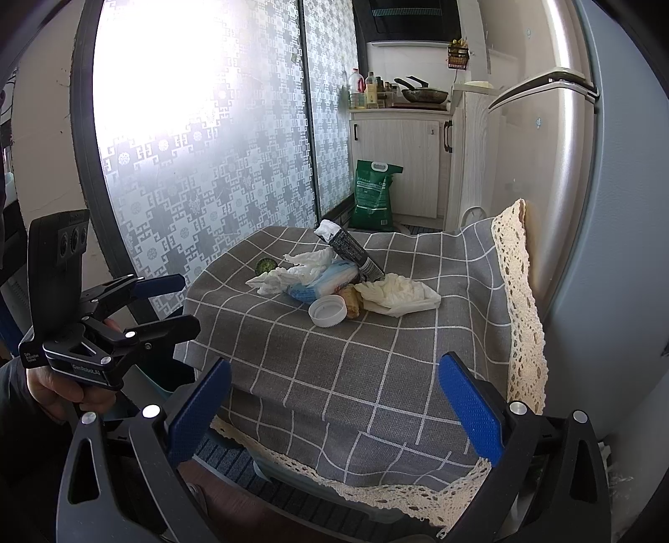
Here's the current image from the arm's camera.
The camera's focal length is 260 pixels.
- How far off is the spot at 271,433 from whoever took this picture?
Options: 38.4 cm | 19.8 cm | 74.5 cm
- 19.8 cm
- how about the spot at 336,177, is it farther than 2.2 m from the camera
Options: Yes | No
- No
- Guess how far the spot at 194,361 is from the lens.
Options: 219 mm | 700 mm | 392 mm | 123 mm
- 219 mm
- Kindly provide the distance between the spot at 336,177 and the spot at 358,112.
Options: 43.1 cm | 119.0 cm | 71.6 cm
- 43.1 cm
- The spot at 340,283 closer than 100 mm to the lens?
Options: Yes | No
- No
